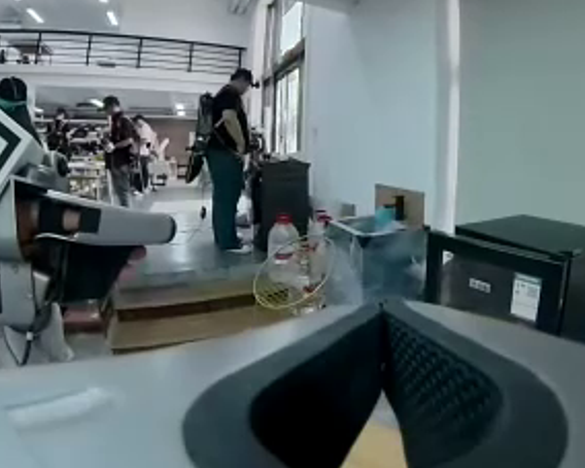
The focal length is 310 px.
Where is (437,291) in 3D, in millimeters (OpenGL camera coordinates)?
(405, -182, -847)

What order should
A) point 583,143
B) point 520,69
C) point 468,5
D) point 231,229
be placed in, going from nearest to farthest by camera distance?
point 583,143, point 520,69, point 468,5, point 231,229

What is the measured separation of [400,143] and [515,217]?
52.49 inches

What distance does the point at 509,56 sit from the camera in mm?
1255

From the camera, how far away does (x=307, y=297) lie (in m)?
2.286

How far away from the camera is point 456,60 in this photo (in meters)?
1.627

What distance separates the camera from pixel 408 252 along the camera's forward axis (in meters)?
1.841

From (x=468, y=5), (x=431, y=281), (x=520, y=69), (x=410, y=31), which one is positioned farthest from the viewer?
(x=410, y=31)

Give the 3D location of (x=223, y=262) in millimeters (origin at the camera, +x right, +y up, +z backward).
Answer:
(-629, -268, -2989)

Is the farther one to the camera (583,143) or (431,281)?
(583,143)

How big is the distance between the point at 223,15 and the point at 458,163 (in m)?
6.037

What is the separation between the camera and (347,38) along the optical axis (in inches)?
102.96

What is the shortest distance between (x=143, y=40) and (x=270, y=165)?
4.859 metres

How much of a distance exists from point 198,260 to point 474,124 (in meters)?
2.616

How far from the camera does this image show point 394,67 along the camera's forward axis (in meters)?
2.015

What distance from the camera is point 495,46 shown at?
1.327 m

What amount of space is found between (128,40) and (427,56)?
20.457 feet

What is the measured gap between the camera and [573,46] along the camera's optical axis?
35.30 inches

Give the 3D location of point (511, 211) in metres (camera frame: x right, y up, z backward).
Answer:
(1.220, 0.073, -1.477)

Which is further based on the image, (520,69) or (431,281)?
(520,69)

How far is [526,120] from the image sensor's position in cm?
126.6

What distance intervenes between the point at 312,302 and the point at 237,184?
4.547 ft

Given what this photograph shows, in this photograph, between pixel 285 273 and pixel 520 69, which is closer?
pixel 520 69
